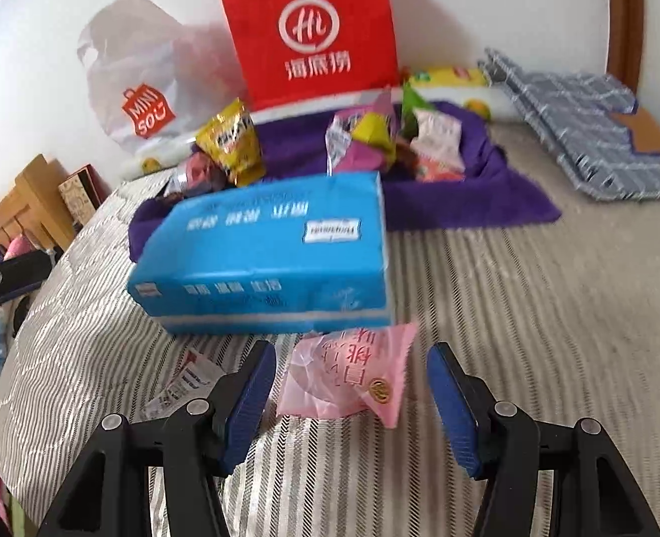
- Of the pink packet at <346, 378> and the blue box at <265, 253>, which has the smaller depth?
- It looks like the pink packet is nearer.
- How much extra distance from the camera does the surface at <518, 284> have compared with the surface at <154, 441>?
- 10.6 centimetres, approximately.
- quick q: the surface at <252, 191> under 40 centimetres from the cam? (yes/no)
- yes
